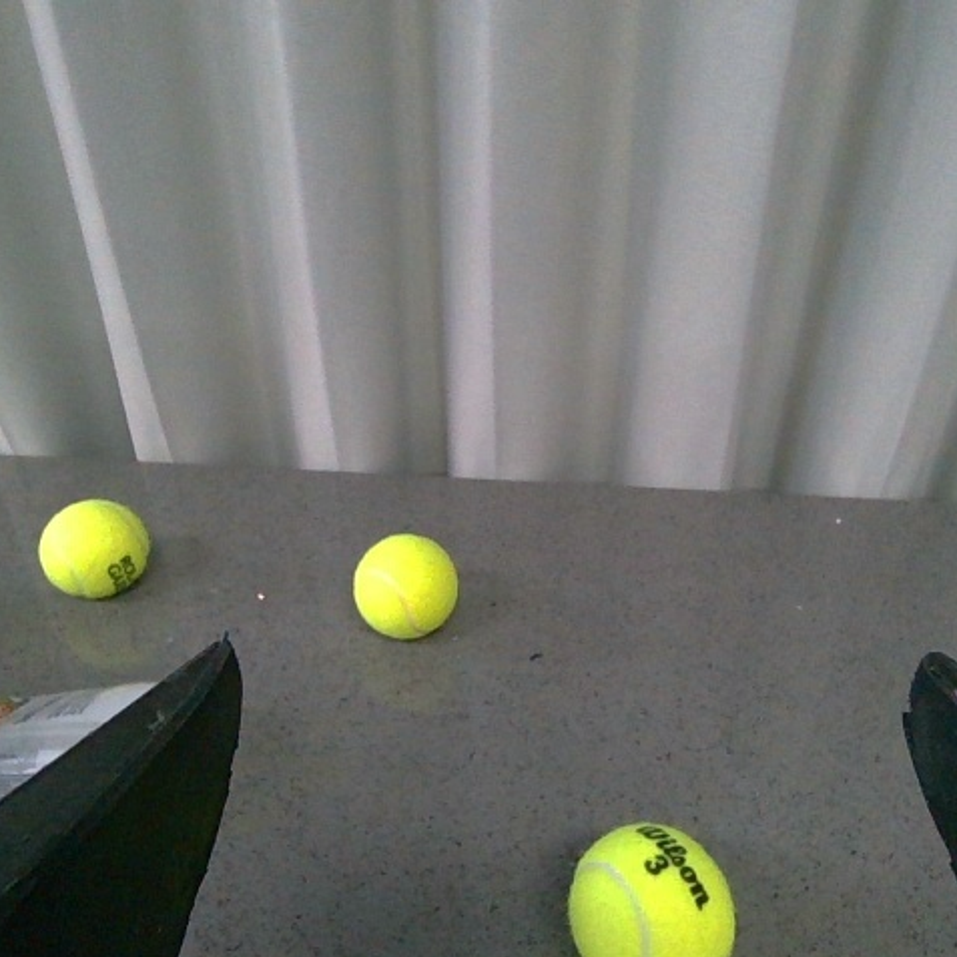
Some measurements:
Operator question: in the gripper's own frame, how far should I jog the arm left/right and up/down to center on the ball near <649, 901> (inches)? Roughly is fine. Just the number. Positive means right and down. [2, 8]
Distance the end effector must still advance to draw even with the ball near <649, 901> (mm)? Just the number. 107
